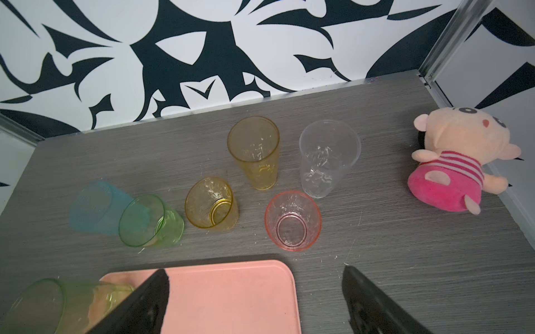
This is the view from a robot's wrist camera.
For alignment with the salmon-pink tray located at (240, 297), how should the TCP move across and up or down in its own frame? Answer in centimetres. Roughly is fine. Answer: Left: 2 cm, down: 24 cm.
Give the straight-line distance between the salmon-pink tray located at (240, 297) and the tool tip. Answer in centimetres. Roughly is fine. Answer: 28 cm.
